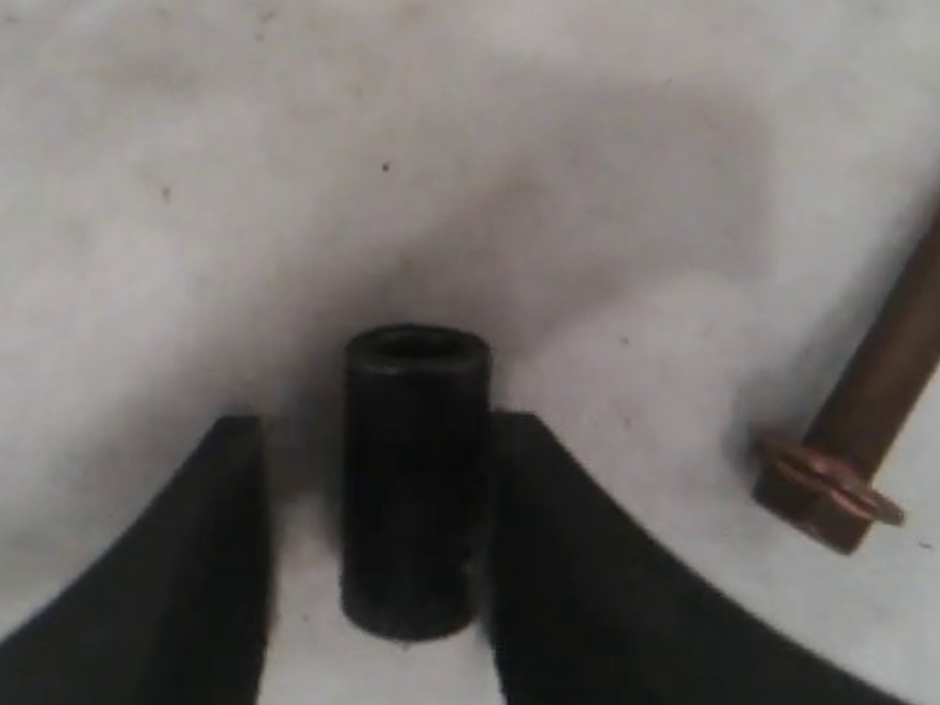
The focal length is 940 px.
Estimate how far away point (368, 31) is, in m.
0.112
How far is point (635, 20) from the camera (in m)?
0.120
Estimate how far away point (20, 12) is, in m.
0.103
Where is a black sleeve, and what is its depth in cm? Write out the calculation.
Location: (410, 488)
Endpoints: (413, 640), (418, 325)
Size in pixels = √((418 − 413)² + (640 − 325)²) = 315 px
Real size ≈ 3.7 cm
Distance from the camera = focal length × real size / size in pixels = 940 × 3.7 / 315 = 11.0 cm
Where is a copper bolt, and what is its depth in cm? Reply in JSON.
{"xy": [883, 383], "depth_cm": 13.3}
